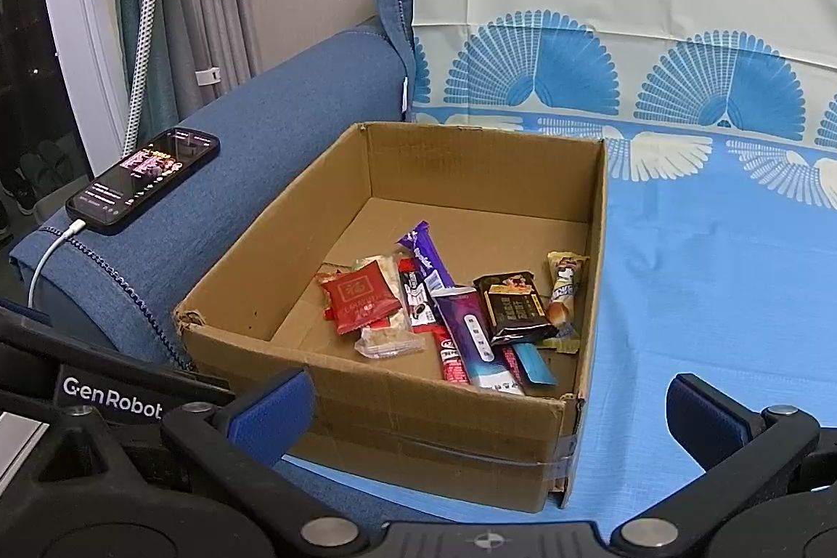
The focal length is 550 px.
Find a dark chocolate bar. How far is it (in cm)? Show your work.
Location: (515, 313)
Edges: (485, 316), (541, 299)
Size in pixels = √((541 - 485)² + (316 - 299)²) = 59 px
True size ≈ 4.9 cm
Depth = focal length · true size / size in pixels = 550 · 4.9 / 59 = 45.7 cm
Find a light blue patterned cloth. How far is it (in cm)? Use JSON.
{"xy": [823, 269], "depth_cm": 54.8}
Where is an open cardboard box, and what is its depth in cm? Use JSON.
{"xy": [424, 437], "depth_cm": 32.2}
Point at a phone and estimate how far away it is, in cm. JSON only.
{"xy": [144, 175], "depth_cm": 41.7}
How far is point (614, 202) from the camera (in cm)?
67.8
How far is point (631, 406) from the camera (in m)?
0.419
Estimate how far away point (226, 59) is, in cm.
101.6
